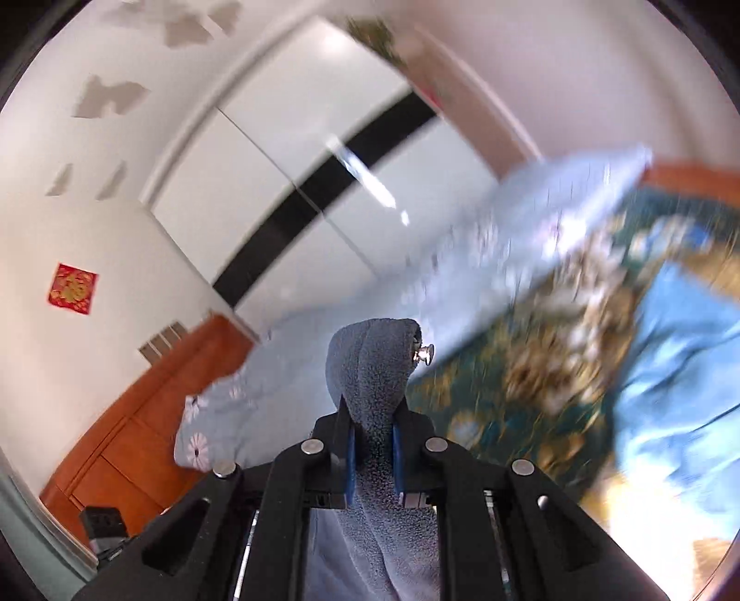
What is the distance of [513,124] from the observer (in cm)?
236.0

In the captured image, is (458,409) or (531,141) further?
(531,141)

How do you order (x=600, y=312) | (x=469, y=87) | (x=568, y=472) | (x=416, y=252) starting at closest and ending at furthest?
1. (x=568, y=472)
2. (x=600, y=312)
3. (x=416, y=252)
4. (x=469, y=87)

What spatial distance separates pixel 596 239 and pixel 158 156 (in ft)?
9.159

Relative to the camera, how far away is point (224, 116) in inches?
59.02

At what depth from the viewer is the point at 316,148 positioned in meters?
1.594

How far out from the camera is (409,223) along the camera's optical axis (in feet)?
5.741

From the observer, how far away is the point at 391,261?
186.3cm

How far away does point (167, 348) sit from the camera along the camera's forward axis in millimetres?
1463

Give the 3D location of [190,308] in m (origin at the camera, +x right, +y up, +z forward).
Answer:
(-1.331, 0.064, 1.814)

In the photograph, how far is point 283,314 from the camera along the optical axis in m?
2.109

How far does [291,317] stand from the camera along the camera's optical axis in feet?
5.693

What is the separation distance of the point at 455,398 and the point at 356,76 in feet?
6.369

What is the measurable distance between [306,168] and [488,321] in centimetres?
161.8

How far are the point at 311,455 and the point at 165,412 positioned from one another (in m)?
1.478

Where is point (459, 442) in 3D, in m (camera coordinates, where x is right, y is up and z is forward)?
(0.143, -0.197, 0.397)

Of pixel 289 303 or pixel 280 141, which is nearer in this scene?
pixel 280 141
